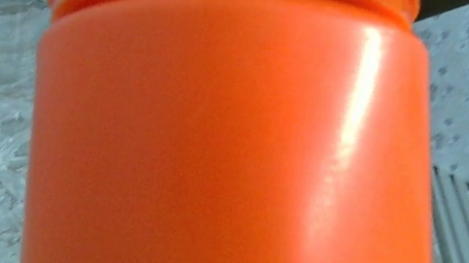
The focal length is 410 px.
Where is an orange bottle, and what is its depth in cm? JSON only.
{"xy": [228, 198], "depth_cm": 4.6}
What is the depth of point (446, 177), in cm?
64.9
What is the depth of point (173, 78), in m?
0.05
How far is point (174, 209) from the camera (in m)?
0.05
